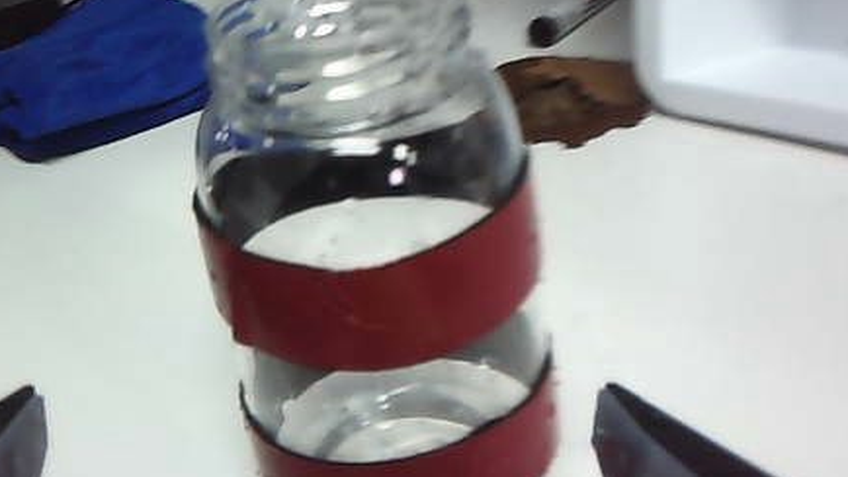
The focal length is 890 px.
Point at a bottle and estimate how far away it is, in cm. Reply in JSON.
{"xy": [366, 210], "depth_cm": 14.3}
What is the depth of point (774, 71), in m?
0.359
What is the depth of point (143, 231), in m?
0.368
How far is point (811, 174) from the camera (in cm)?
32.1
